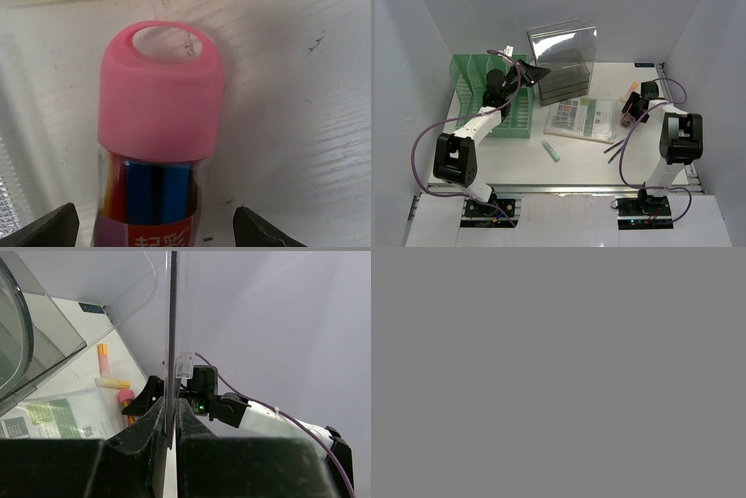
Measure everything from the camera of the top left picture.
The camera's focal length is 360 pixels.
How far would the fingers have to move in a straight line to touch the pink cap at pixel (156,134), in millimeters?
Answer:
49 millimeters.
